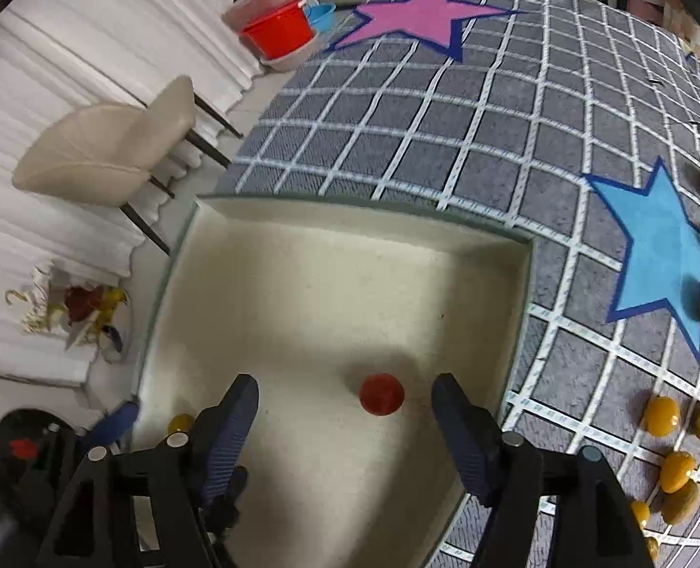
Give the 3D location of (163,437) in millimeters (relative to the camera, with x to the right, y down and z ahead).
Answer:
(-150, 122, 184)

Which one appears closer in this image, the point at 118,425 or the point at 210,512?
the point at 210,512

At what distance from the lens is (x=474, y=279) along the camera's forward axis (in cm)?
14.0

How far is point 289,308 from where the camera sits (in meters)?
0.172

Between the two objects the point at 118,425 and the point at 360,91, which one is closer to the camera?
the point at 118,425

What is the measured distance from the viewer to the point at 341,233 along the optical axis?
0.568ft

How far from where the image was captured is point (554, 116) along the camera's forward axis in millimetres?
146

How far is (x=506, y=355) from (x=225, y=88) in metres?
1.666

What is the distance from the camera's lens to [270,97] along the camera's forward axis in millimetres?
1198

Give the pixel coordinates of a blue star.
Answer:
[654, 256]

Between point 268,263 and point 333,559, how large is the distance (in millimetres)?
188

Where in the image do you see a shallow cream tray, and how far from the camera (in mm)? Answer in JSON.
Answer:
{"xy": [351, 223], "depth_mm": 159}

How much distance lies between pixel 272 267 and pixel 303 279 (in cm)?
2.5

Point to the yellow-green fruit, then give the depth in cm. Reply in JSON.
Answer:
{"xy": [180, 423], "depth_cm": 16.8}

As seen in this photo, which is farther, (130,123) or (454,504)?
(130,123)

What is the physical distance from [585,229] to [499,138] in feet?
0.253

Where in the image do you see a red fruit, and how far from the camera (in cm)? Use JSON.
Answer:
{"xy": [381, 394], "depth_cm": 12.6}

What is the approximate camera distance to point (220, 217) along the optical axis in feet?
0.692

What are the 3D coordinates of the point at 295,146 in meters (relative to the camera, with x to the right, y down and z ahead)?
(-0.042, -0.108, 0.217)

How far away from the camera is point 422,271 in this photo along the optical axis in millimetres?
151

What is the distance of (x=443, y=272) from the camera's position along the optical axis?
0.147 meters
